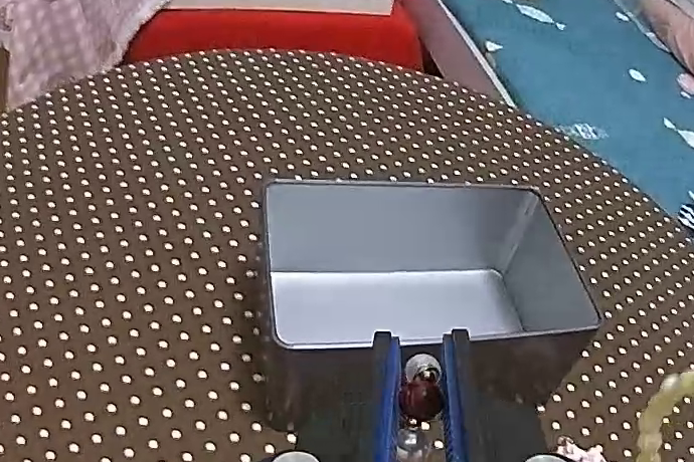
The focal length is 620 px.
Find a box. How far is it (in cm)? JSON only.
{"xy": [419, 262], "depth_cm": 34.5}
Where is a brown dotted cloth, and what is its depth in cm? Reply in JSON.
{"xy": [45, 334], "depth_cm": 26.2}
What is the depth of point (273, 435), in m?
0.260
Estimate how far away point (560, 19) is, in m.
1.479
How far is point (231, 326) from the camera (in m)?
0.298
